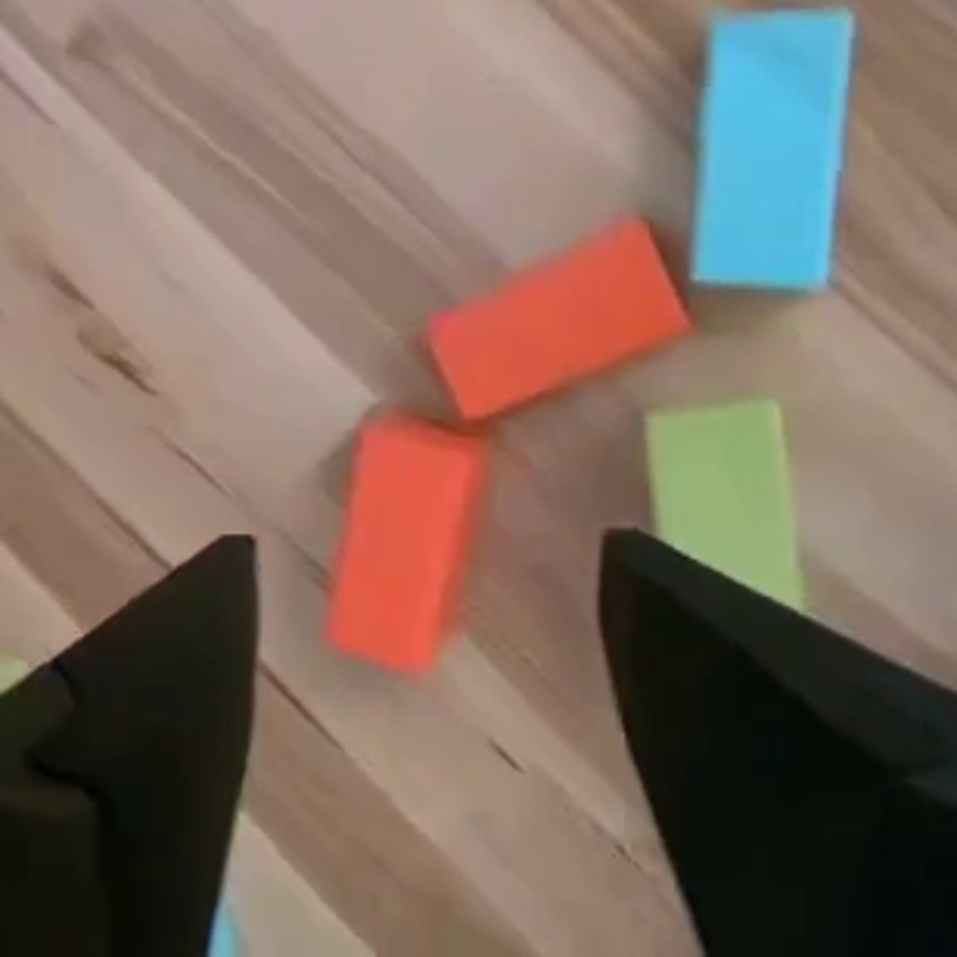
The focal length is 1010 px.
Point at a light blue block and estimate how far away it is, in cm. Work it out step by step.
Pixel: (778, 66)
Opposite edges: (758, 285), (783, 10)
Size in the image = sqrt((783 - 758)**2 + (285 - 10)**2) = 276 px
Actual size ~ 6.1 cm
Distance from the camera = focal length * actual size / size in the image = 1010 * 6.1 / 276 = 22.3 cm
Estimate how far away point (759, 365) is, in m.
0.247
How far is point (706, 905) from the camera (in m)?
0.081
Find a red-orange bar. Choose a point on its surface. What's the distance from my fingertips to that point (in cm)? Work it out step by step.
Where the fingertips would meet: at (445, 571), depth ~ 10.9 cm
Red-orange bar: at (585, 309), depth ~ 24.5 cm
Forward = object depth - fingertip depth = 24.5 - 10.9 = 13.6 cm
Right of the fingertips ~ 4.7 cm
Down from the fingertips ~ -4.0 cm
Straight-line distance = sqrt(forward**2 + right**2 + down**2) = sqrt(13.6**2 + 4.7**2 + (-4.0)**2) = 14.9 cm
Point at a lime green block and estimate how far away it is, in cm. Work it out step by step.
Pixel: (722, 501)
Opposite edges: (657, 518), (790, 502)
Size in the image = sqrt((790 - 657)**2 + (518 - 502)**2) = 134 px
Actual size ~ 2.8 cm
Distance from the camera = focal length * actual size / size in the image = 1010 * 2.8 / 134 = 21.1 cm
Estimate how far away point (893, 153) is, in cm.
23.1
